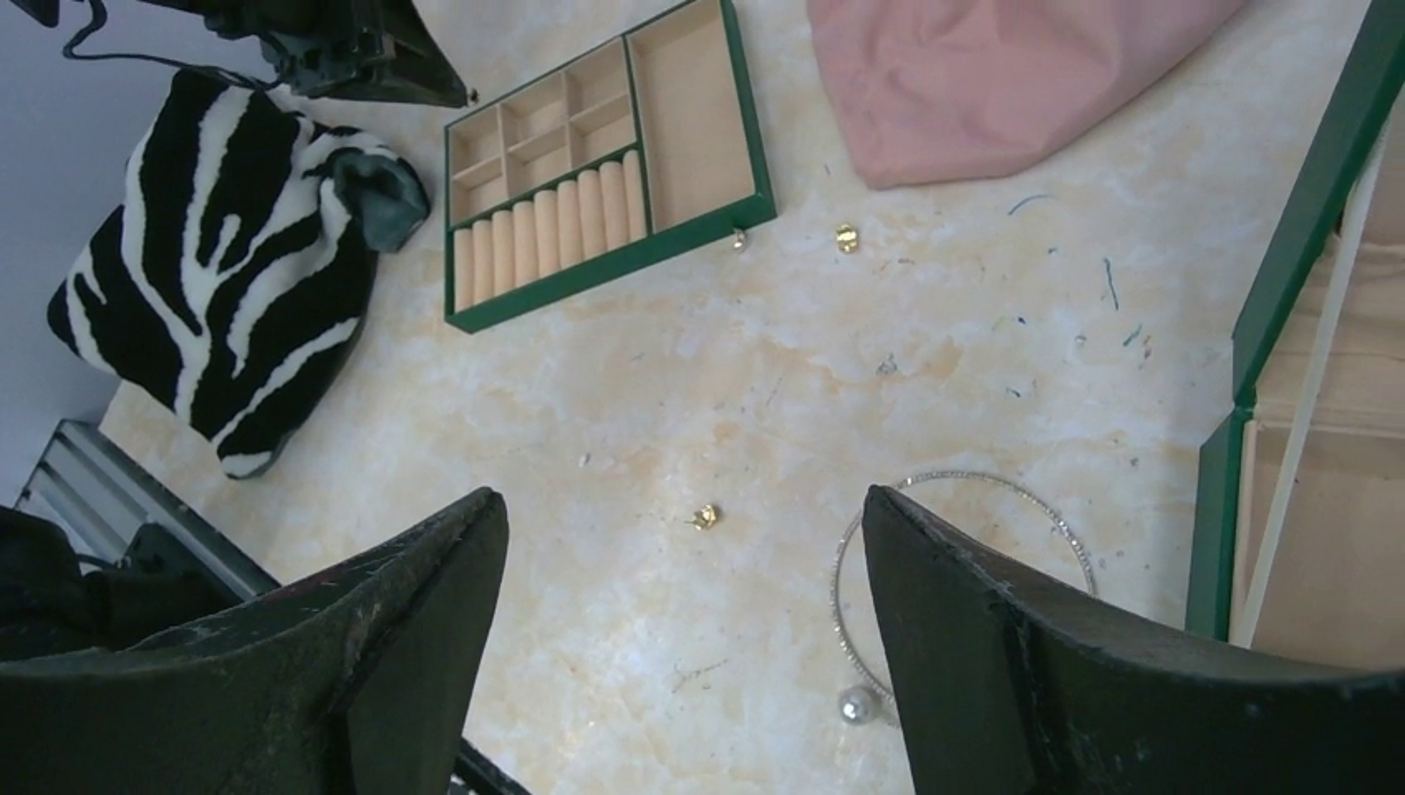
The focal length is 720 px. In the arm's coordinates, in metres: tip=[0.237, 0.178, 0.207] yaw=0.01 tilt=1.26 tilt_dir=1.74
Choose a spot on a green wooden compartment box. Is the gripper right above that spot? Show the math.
Green wooden compartment box: at (607, 166)
Where the gripper would land: (879, 588)
Error right in the image ≈ -0.135 m
Error up in the image ≈ 0.245 m
Image right, in the arm's axes = (cos(yaw), sin(yaw)) = (cos(0.01), sin(0.01)) = (1.000, 0.010)
Image up, in the arm's axes = (-sin(yaw), cos(yaw)) = (-0.010, 1.000)
Move = error right × image right + error up × image up = -0.135 × (1.000, 0.010) + 0.245 × (-0.010, 1.000) = (-0.137, 0.244) m
New position = tip + move = (0.237, 0.178) + (-0.137, 0.244) = (0.100, 0.422) m
Length of the move = √((-0.137)² + 0.244²) = 0.280 m
Lined up (within 0.02 m)? 0.280 ≥ 0.02, so no
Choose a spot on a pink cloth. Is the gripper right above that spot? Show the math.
Pink cloth: at (968, 81)
Where the gripper would land: (879, 588)
Error right in the image ≈ 0.067 m
Error up in the image ≈ 0.237 m
Image right, in the arm's axes = (cos(yaw), sin(yaw)) = (cos(0.01), sin(0.01)) = (1.000, 0.010)
Image up, in the arm's axes = (-sin(yaw), cos(yaw)) = (-0.010, 1.000)
Move = error right × image right + error up × image up = 0.067 × (1.000, 0.010) + 0.237 × (-0.010, 1.000) = (0.065, 0.238) m
New position = tip + move = (0.237, 0.178) + (0.065, 0.238) = (0.302, 0.416) m
Length of the move = √(0.065² + 0.238²) = 0.247 m
Lined up (within 0.02 m)? 0.247 ≥ 0.02, so no
